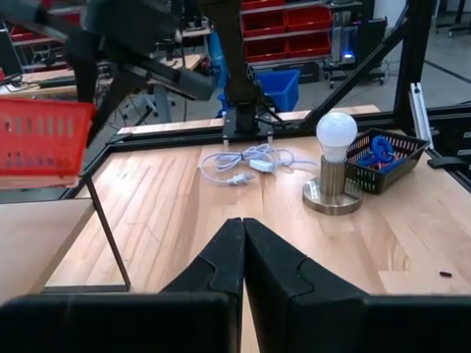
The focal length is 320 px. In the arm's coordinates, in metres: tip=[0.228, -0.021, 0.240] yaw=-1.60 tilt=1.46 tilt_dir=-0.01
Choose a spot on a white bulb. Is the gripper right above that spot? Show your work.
White bulb: at (337, 126)
Going straight down, the gripper lands: below the picture
Error right in the picture ≈ 0.158 m
Error up in the picture ≈ 0.367 m
Picture right, in the arm's axes = (cos(yaw), sin(yaw)) = (cos(-1.60), sin(-1.60)) = (-0.029, -1.000)
Picture up, in the arm's axes = (-sin(yaw), cos(yaw)) = (1.000, -0.029)
Move = error right × picture right + error up × picture up = 0.158 × (-0.029, -1.000) + 0.367 × (1.000, -0.029) = (0.362, -0.169) m
Goal = tip + move = (0.228, -0.021) + (0.362, -0.169) = (0.590, -0.190) m
Distance to move = √(0.362² + (-0.169)²) = 0.400 m
Lined up (within 0.02 m)? 0.400 ≥ 0.02, so no
